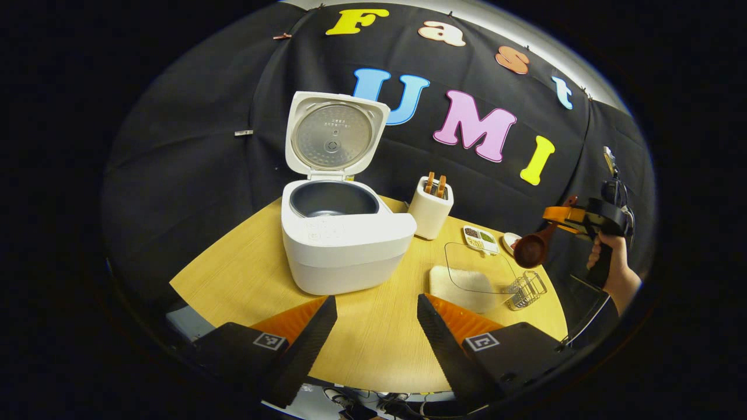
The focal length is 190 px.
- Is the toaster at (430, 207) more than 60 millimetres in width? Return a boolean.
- true
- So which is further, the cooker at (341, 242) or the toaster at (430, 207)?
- That's the toaster.
